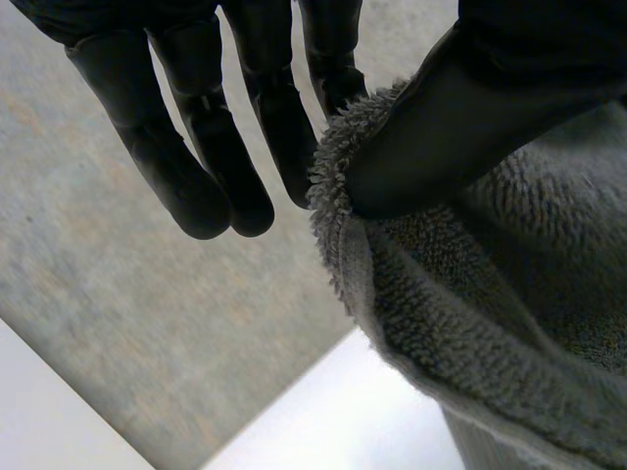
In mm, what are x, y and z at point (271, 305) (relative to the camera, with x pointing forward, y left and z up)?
(641, 71, -113)

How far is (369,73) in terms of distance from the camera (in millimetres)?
656

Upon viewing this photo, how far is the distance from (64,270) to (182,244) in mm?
181

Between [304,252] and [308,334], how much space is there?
0.14 meters

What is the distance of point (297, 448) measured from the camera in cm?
47.7

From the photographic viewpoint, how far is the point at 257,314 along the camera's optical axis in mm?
638

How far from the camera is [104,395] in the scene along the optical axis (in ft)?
1.97

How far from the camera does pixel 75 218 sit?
58.6 cm

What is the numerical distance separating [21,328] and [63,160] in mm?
263

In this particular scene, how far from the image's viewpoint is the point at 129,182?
59.7 centimetres

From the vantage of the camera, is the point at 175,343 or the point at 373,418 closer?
the point at 373,418

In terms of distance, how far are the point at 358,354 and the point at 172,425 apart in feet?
1.07

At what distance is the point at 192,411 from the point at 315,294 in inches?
10.96

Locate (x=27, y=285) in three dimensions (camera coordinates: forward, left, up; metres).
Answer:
(0.578, 0.434, -0.072)

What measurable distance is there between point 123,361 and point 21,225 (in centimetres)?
25.9

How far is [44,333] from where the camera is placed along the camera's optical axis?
0.58m

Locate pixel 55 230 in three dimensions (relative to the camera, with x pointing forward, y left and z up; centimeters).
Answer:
(58.2, 39.5, 1.2)

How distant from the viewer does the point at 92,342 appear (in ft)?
1.95

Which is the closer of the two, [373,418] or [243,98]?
[373,418]

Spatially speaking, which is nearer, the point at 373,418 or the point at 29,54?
the point at 373,418

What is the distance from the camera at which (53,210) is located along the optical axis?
581 mm
